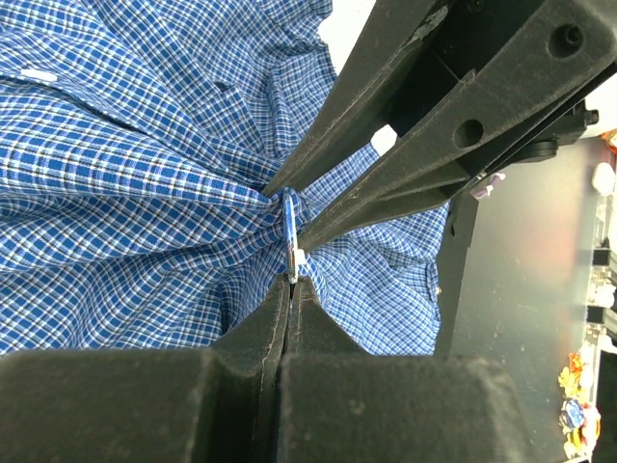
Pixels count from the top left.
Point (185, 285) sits 9.2in from the camera.
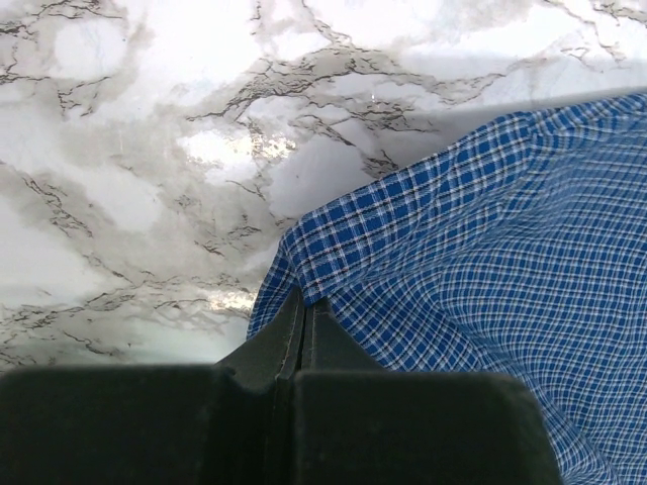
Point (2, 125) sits 7.7in from the camera.
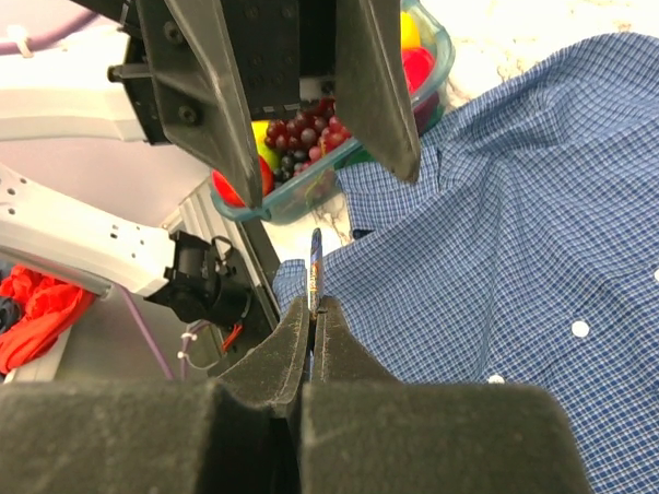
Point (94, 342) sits 29.4in from the camera.
